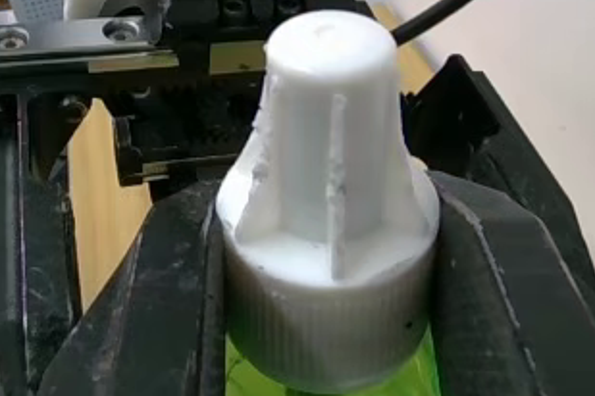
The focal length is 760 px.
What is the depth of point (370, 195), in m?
0.08
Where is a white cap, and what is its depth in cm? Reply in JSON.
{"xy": [328, 210], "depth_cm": 7.7}
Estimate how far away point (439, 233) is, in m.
0.09
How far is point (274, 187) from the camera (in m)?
0.08
